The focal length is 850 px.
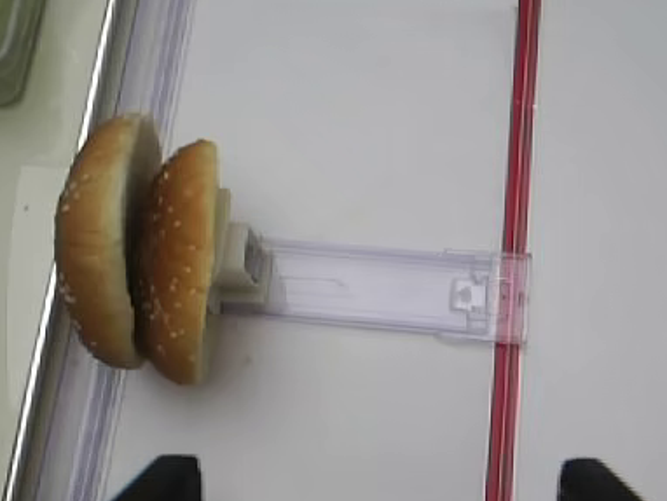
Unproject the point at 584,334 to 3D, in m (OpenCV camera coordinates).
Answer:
(0.103, 0.035, 0.346)

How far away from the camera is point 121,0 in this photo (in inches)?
16.20

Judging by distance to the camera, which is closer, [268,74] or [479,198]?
[479,198]

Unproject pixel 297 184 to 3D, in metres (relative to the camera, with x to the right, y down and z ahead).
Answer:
(-0.016, -0.029, 0.380)

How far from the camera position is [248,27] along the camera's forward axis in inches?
16.08

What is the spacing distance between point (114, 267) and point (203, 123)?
130 millimetres

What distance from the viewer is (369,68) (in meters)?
0.395

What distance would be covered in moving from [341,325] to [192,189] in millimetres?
95

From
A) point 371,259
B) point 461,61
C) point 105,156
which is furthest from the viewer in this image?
point 461,61

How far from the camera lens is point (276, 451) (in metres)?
0.342

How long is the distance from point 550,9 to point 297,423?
0.728 feet

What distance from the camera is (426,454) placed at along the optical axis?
1.102 ft

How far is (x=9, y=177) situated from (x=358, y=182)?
156 mm

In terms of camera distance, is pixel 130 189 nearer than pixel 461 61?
Yes

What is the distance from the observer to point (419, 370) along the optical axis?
347mm

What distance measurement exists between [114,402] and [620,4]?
287mm

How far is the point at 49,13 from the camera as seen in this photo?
1.372 ft

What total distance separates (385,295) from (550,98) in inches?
4.65

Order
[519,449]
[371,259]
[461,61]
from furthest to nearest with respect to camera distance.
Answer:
[461,61] > [371,259] > [519,449]

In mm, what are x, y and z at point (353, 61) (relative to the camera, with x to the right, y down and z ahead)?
(9, -87, 397)

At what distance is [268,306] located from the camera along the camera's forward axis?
0.362 meters

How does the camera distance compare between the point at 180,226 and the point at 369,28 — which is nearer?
the point at 180,226

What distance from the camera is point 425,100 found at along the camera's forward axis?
0.388 m
